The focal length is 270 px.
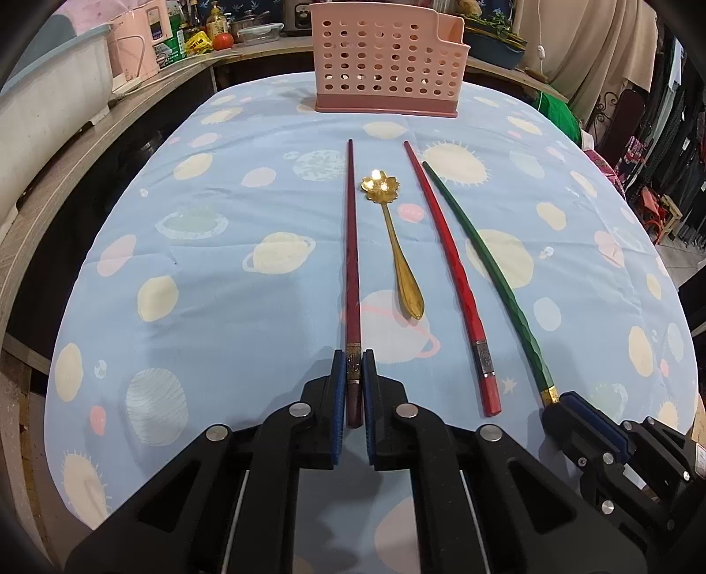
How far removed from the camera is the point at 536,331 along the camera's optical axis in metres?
0.14

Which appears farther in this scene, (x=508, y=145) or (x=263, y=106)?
(x=263, y=106)

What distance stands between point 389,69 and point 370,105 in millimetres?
54

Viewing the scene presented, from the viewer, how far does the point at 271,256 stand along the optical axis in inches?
6.39

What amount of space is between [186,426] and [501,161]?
13.28 inches

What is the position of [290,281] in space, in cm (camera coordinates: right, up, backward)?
(-3.7, 0.3, -15.3)

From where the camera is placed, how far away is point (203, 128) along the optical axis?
10.81 inches

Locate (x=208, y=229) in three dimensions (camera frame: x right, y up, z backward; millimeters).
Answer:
(-106, 42, -175)

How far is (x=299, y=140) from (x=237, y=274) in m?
0.16

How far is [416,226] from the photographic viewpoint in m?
0.18

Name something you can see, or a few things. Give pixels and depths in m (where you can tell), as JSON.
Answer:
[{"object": "bright red chopstick", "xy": [453, 258], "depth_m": 0.160}, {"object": "pink perforated utensil basket", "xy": [387, 61], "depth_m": 0.226}, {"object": "blue tablecloth", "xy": [220, 264], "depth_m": 0.159}, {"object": "gold flower-bowl spoon", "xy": [392, 233], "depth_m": 0.174}, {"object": "dark red chopstick", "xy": [351, 247], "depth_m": 0.165}, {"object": "wooden counter", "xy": [66, 176]}]

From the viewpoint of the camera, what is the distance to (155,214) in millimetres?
186

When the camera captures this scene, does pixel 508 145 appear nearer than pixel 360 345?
No

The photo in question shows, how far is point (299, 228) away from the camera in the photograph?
17.5 cm

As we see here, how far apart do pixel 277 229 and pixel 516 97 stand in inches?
40.08

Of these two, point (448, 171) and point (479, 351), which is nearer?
point (479, 351)

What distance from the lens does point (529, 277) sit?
0.518 feet

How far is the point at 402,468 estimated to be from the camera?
6.6 centimetres
